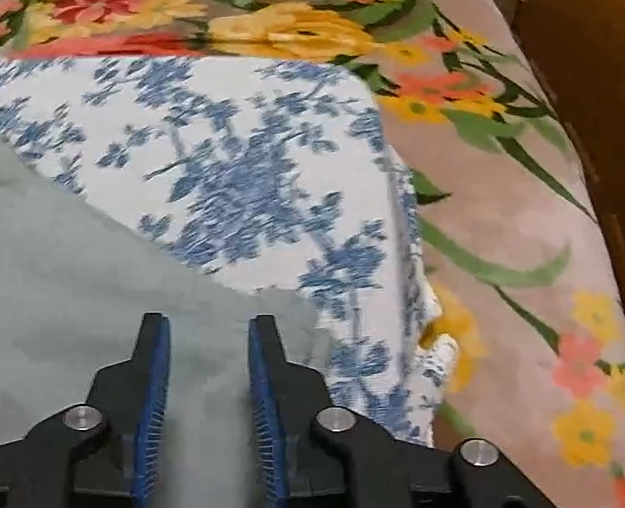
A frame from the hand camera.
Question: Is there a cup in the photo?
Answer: No, there is no cup in view.

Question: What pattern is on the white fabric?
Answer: blue flowers and leafy branches

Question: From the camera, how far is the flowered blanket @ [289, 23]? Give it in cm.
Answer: Depth: 84.6cm.

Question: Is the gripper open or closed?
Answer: open

